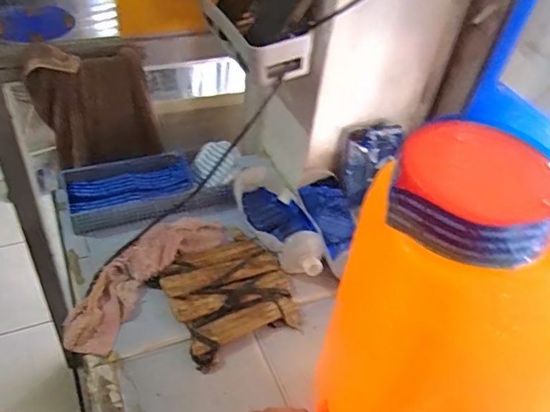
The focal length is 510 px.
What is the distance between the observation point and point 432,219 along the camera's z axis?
35.8 centimetres

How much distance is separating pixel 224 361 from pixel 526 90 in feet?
1.962

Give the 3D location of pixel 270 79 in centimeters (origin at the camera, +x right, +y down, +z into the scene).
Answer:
(-0.8, -19.8, 80.1)

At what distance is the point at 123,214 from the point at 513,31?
2.247 feet

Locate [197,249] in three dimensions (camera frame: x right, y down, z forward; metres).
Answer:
(-0.126, 0.071, 0.832)

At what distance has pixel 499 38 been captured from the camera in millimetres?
801

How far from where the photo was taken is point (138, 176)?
93.0 cm

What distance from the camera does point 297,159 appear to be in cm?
108.5

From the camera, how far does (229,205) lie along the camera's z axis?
93.6 centimetres

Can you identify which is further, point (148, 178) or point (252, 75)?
point (148, 178)

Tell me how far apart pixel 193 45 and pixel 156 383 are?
657 mm

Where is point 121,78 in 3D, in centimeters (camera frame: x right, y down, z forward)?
(-29.4, -24.5, 97.2)

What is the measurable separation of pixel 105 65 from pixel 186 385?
60.9 cm

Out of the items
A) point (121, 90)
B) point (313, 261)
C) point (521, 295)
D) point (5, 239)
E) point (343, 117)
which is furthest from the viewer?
point (5, 239)

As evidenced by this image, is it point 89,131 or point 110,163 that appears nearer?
point 110,163

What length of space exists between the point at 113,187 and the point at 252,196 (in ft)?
0.838

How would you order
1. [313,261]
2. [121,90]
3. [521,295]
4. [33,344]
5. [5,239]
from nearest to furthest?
[521,295] < [313,261] < [121,90] < [33,344] < [5,239]

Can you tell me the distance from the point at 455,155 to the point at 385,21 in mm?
435

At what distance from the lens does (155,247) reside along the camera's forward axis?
2.613ft

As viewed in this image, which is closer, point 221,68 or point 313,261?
point 313,261

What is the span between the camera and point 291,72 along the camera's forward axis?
79.7cm

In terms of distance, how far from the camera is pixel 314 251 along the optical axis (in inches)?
31.22

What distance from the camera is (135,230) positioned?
85.6cm
